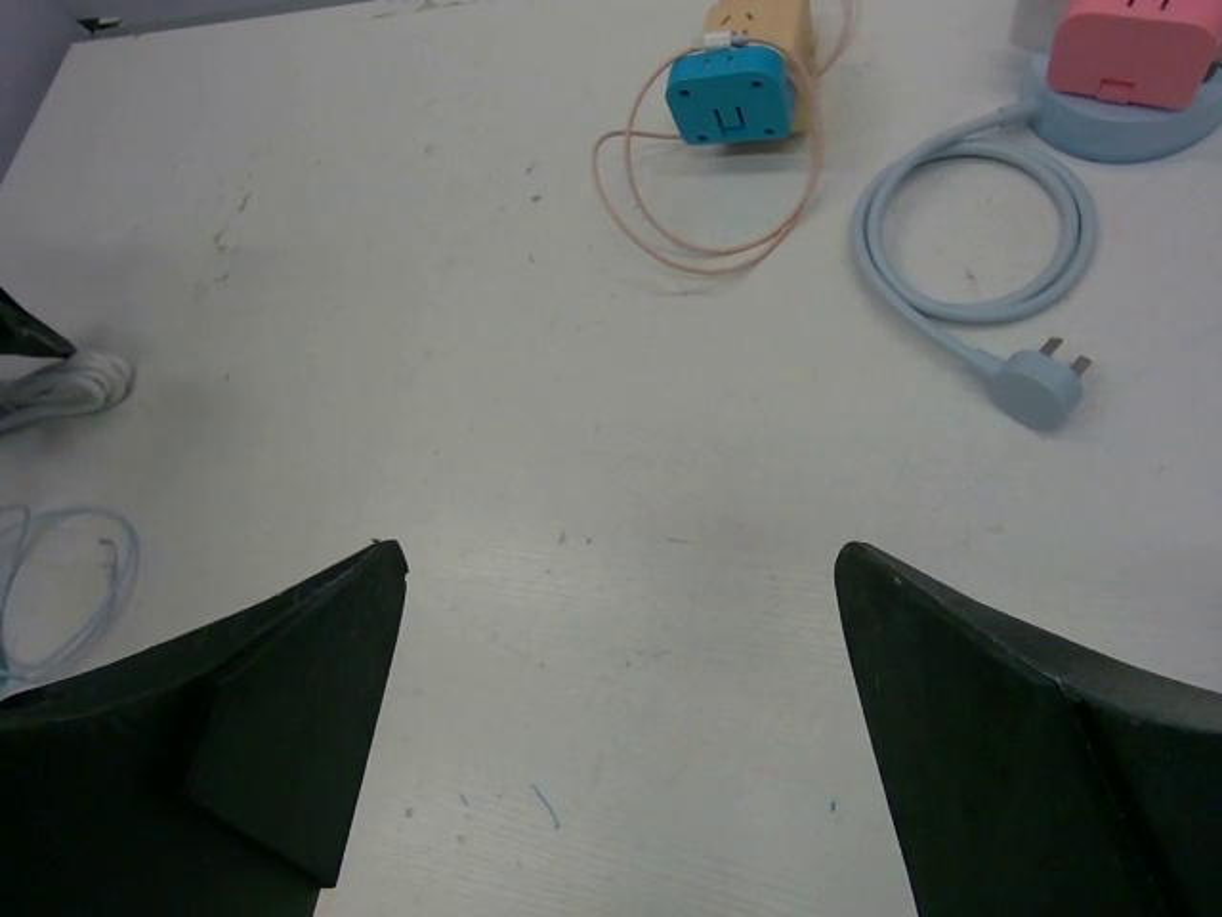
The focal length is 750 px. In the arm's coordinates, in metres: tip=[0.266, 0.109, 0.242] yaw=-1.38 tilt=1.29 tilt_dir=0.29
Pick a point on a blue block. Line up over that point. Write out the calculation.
Blue block: pixel (728, 94)
Where the gripper would land: (771, 691)
Gap right in the picture ≈ 0.009 m, ignoring height (the point only appears left of the landing spot because of the viewpoint)
Gap up in the picture ≈ 0.299 m
Picture right, in the arm's axes = (cos(yaw), sin(yaw)) = (cos(-1.38), sin(-1.38)) = (0.190, -0.982)
Picture up, in the arm's axes = (-sin(yaw), cos(yaw)) = (0.982, 0.190)
Move = gap right × picture right + gap up × picture up = 0.009 × (0.190, -0.982) + 0.299 × (0.982, 0.190) = (0.295, 0.048) m
New position = tip + move = (0.266, 0.109) + (0.295, 0.048) = (0.561, 0.157) m
Distance to move = √(0.295² + 0.048²) = 0.299 m
Lined up to begin with (within 0.02 m)? 0.299 ≥ 0.02, so no
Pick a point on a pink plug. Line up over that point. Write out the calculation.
Pink plug: pixel (1127, 52)
Where the gripper would land: (771, 691)
Gap right in the picture ≈ 0.191 m
Gap up in the picture ≈ 0.269 m
Picture right, in the arm's axes = (cos(yaw), sin(yaw)) = (cos(-1.38), sin(-1.38)) = (0.190, -0.982)
Picture up, in the arm's axes = (-sin(yaw), cos(yaw)) = (0.982, 0.190)
Move = gap right × picture right + gap up × picture up = 0.191 × (0.190, -0.982) + 0.269 × (0.982, 0.190) = (0.300, -0.136) m
New position = tip + move = (0.266, 0.109) + (0.300, -0.136) = (0.566, -0.027) m
Distance to move = √(0.300² + (-0.136)²) = 0.329 m
Lined up to begin with (within 0.02 m)? 0.329 ≥ 0.02, so no
